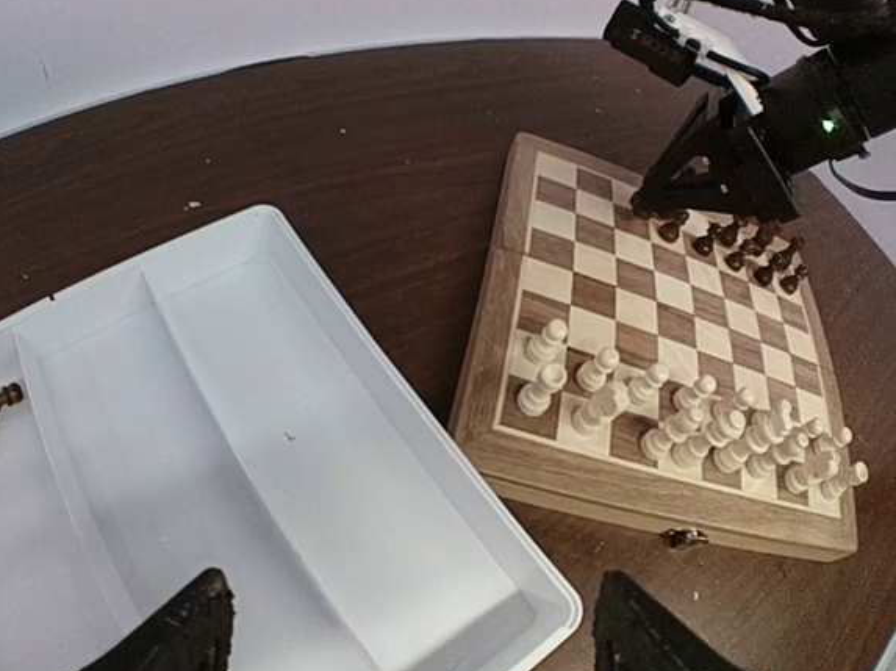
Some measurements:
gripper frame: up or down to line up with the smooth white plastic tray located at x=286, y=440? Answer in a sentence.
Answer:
Shift down.
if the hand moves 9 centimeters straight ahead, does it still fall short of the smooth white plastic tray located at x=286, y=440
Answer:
Yes
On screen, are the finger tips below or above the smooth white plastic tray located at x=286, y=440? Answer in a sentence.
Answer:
In the camera image, the finger tips are below the smooth white plastic tray located at x=286, y=440.
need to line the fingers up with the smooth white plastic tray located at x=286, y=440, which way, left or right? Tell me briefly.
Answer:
Left, that's it.
